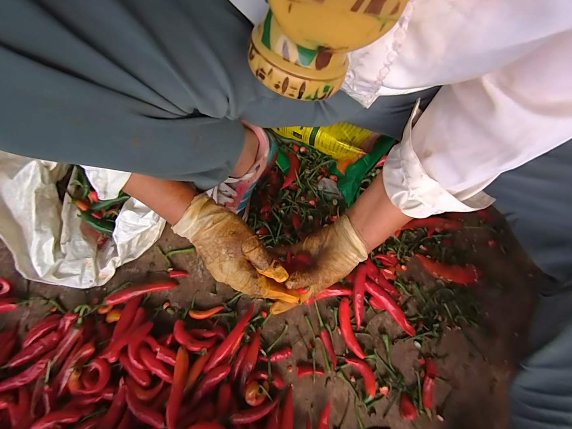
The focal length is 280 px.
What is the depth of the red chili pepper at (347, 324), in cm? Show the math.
Endpoints: (343, 297), (361, 359)
Actual size ~ 10.4 cm
Apparent size = sqrt((361 - 343)**2 + (359 - 297)**2) = 65 px
Distance from the camera = focal length * actual size / apparent size = 280 * 10.4 / 65 = 44.8 cm
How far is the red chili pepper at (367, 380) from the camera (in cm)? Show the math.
Endpoints: (347, 357), (374, 397)
Actual size ~ 7.5 cm
Apparent size = sqrt((374 - 347)**2 + (397 - 357)**2) = 48 px
Distance from the camera = focal length * actual size / apparent size = 280 * 7.5 / 48 = 43.8 cm
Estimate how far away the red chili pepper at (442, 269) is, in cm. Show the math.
Endpoints: (419, 261), (478, 274)
Actual size ~ 10.7 cm
Apparent size = sqrt((478 - 419)**2 + (274 - 261)**2) = 60 px
Distance from the camera = focal length * actual size / apparent size = 280 * 10.7 / 60 = 49.9 cm
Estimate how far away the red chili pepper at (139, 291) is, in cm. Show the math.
Endpoints: (102, 302), (174, 281)
Actual size ~ 12.4 cm
Apparent size = sqrt((174 - 102)**2 + (302 - 281)**2) = 75 px
Distance from the camera = focal length * actual size / apparent size = 280 * 12.4 / 75 = 46.3 cm
